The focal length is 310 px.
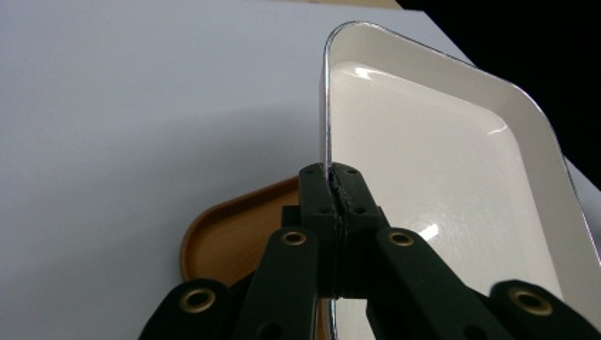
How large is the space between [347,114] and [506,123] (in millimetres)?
119

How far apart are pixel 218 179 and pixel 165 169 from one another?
0.118ft

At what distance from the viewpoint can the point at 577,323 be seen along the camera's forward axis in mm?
51

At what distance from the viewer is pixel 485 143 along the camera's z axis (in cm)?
19.4

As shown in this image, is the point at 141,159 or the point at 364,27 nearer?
the point at 364,27

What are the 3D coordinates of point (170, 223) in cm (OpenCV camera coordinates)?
(-8.0, 3.3, 18.9)

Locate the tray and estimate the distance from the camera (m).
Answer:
(227, 240), 0.192 m

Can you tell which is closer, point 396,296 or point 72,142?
point 396,296

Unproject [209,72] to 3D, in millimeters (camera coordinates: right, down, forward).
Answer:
(-80, -85, 268)

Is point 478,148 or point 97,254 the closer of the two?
point 97,254

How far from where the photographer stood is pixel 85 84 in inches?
8.39

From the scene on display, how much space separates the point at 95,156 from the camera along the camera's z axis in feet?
0.626

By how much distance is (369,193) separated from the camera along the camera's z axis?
0.293 ft

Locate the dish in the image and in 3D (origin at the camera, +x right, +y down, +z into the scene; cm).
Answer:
(440, 162), at (7.9, -0.5, 17.4)

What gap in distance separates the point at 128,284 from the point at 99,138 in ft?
0.317

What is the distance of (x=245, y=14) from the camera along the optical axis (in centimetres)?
33.3

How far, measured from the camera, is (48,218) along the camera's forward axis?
0.537 feet

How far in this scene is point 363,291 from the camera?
0.079m

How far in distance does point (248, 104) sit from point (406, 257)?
8.97 inches
